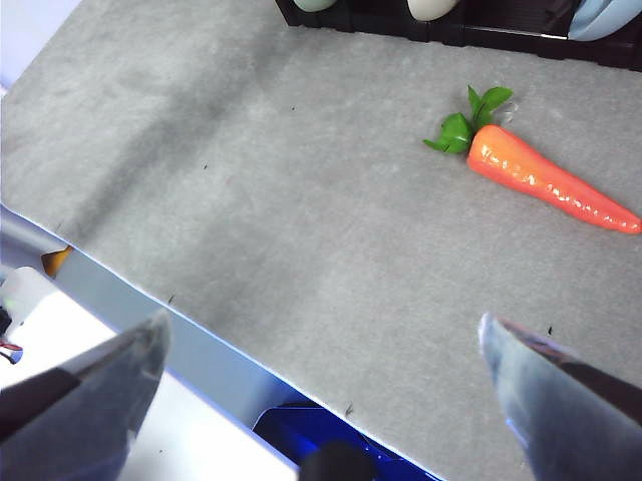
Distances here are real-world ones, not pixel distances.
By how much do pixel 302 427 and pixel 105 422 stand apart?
908 millimetres

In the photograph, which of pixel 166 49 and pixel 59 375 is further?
pixel 166 49

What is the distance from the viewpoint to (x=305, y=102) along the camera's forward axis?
0.509 metres

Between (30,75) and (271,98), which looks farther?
(30,75)

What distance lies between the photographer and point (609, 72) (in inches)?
15.58

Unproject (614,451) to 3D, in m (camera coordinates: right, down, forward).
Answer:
(0.052, 0.039, 0.083)

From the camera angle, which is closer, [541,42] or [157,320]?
[157,320]

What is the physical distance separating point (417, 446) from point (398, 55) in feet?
1.259

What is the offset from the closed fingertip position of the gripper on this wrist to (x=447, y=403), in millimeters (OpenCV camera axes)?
(88, 95, 201)

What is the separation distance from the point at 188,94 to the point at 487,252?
42.8 cm

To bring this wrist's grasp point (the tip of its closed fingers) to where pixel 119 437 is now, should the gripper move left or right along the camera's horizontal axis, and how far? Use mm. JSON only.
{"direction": "left", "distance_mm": 48}

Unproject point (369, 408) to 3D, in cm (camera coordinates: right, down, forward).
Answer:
(3.2, 13.2, 35.2)

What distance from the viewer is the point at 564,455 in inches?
3.82

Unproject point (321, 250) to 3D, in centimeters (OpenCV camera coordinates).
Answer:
(-0.7, 1.0, 42.3)

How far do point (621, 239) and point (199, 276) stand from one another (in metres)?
0.372

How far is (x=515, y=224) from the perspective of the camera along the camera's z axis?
371mm

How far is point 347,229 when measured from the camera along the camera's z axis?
422 mm

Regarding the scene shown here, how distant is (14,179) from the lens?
642mm

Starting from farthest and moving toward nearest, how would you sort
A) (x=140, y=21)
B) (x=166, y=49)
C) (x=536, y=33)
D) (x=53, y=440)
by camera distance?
(x=140, y=21) → (x=166, y=49) → (x=536, y=33) → (x=53, y=440)

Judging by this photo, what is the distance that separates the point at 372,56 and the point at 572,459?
1.564ft

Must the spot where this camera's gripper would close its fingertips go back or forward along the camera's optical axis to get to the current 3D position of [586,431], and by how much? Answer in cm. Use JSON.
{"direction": "back", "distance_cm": 4.4}

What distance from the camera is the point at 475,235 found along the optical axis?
1.242ft

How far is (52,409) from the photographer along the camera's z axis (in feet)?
0.266

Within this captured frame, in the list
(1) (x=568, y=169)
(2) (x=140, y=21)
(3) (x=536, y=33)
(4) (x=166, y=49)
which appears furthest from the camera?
(2) (x=140, y=21)

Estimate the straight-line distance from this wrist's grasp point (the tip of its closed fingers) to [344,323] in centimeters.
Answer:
25.8

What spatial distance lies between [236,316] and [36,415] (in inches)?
13.89

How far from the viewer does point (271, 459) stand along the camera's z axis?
35.9cm
